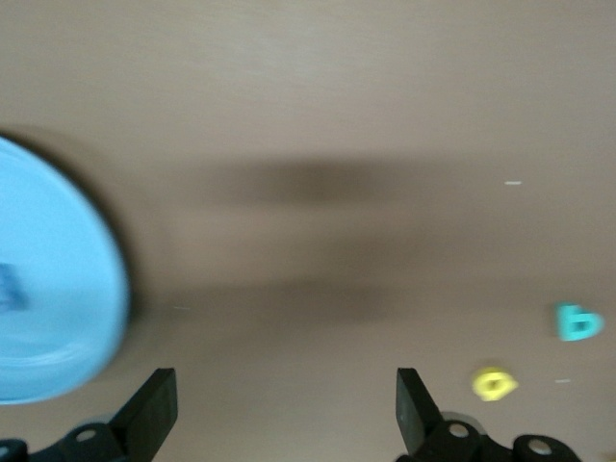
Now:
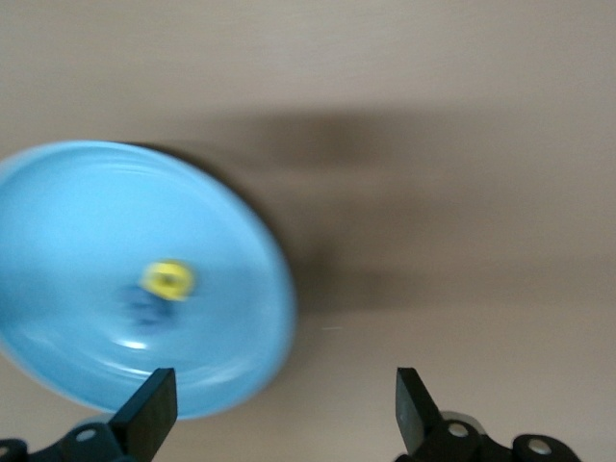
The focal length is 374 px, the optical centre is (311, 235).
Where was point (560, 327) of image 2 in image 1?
[393, 305]
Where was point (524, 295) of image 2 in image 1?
[354, 275]
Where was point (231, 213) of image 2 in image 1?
[67, 193]
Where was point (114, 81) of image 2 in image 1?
out of view
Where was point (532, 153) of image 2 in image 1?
[338, 141]
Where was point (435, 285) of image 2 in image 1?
[272, 265]
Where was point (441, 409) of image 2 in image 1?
[297, 391]
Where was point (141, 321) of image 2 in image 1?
out of view
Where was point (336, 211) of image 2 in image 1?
[171, 194]
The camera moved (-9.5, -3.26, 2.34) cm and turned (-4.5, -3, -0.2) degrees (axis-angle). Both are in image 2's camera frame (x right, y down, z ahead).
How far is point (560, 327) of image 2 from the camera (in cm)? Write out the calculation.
In image 1: (393, 305)
Lens distortion: small
Without the rotation = (393, 305) rotated by (4.5, 3, 0.2) degrees = (413, 276)
Disparity in x = 413 - 560 = -147 px
Pixels from centre = 413 - 311 = 102 px
Depth = (focal length · move right - pixels from centre · move ahead) / disparity = (374 · (-9.5) - 102 · 2.34) / (-147) = (-3553 - 238.68) / (-147) = -3791.68 / (-147) = 25.8 cm
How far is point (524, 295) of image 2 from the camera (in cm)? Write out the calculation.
In image 1: (354, 275)
Lens distortion: small
Without the rotation = (354, 275) rotated by (4.5, 3, 0.2) degrees = (374, 246)
Disparity in x = 374 - 524 = -150 px
Pixels from centre = 374 - 311 = 63 px
Depth = (focal length · move right - pixels from centre · move ahead) / disparity = (374 · (-9.5) - 63 · 2.34) / (-150) = (-3553 - 147.42) / (-150) = -3700.42 / (-150) = 24.7 cm
